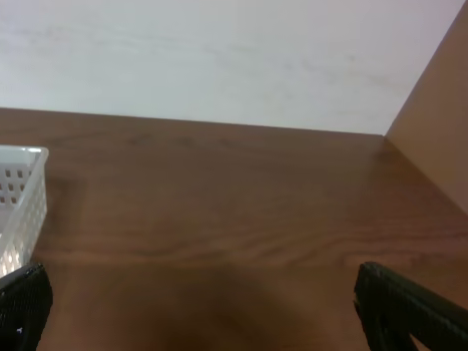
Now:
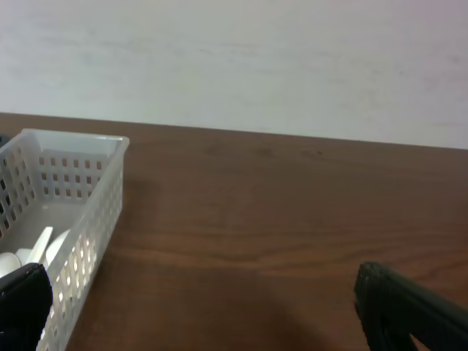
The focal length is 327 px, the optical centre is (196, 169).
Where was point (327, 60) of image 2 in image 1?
[244, 55]
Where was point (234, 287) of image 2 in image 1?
[149, 280]
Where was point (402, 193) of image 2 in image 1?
[302, 179]
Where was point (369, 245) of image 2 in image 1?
[267, 232]
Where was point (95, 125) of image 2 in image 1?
[17, 116]
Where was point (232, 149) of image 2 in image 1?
[157, 140]
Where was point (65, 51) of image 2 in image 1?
out of view
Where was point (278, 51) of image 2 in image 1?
[198, 45]
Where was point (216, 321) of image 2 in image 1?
[133, 313]
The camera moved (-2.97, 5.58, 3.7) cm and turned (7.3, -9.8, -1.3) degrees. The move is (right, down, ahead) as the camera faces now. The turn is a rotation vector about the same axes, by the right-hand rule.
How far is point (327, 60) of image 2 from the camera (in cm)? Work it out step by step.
Match in image 1: (244, 55)
Lens distortion: small
With the camera's turn undone = (244, 55) rotated by (-7.3, 9.8, 1.3) degrees = (303, 98)
Disparity in y = 98 − 60 = 38 px
Pixels from centre = 98 − 169 = -71 px
Depth = (focal length × move down − pixels from centre × move ahead) / disparity = (327 × 5.58 − (-71) × 3.7) / 38 = (1824.66 − (-262.7)) / 38 = 2087.36 / 38 = 54.9 cm
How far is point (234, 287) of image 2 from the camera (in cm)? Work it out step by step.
Match in image 1: (149, 280)
Lens distortion: small
With the camera's turn undone = (149, 280) rotated by (-7.3, 9.8, 1.3) degrees = (201, 327)
Disparity in y = 327 − 287 = 40 px
Pixels from centre = 327 − 169 = 158 px
Depth = (focal length × move down − pixels from centre × move ahead) / disparity = (327 × 5.58 − 158 × 3.7) / 40 = (1824.66 − 584.6) / 40 = 1240.06 / 40 = 31.0 cm
